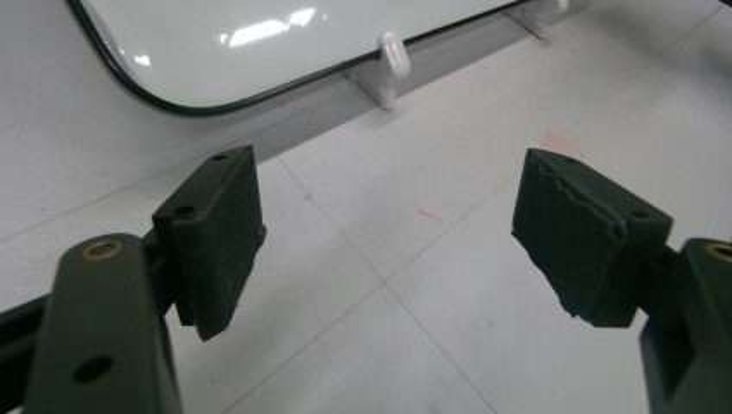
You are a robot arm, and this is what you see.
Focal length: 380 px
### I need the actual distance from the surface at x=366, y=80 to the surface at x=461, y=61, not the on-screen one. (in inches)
3.3 in

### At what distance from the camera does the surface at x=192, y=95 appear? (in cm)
13.5 cm

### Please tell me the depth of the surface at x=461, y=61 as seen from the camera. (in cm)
24.9 cm

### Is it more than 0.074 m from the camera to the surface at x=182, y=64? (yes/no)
yes

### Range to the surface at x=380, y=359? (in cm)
13.7 cm

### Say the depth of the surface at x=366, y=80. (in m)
0.203 m

